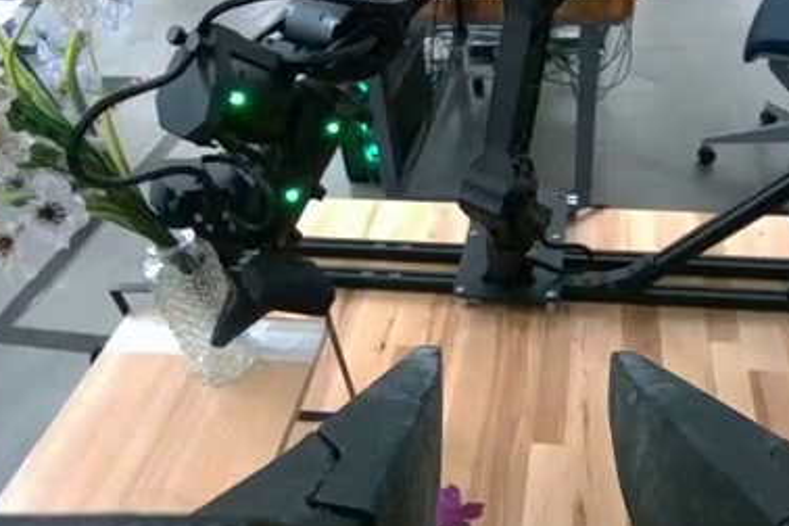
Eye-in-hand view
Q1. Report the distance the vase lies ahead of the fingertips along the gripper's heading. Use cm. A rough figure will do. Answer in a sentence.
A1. Ignoring sideways offset, the vase is ahead of the fingertips along the gripper's axis by 37 cm.

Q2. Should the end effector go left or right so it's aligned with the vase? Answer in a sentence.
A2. With respect to the fingers, the vase is located on the left.

